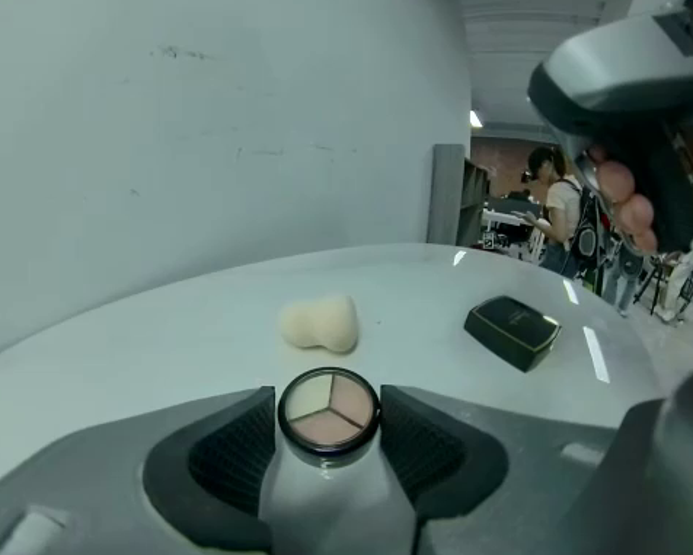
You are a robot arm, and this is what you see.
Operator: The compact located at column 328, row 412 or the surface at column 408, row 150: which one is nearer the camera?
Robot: compact located at column 328, row 412
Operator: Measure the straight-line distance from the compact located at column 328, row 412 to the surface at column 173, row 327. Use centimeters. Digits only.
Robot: 16.3
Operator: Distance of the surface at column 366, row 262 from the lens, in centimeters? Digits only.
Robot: 32.1
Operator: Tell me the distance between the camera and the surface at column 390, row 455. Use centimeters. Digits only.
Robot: 8.3
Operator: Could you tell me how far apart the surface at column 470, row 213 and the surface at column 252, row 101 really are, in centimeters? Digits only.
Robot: 131.6
